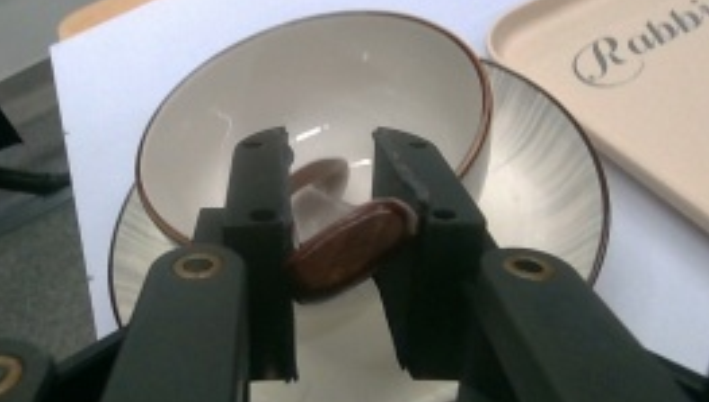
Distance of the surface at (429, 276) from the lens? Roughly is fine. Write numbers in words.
nine centimetres
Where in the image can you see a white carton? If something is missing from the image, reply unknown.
unknown
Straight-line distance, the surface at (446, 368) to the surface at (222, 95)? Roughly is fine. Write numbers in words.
sixteen centimetres
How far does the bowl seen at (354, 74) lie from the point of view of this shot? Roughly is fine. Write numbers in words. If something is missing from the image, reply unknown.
twenty-three centimetres
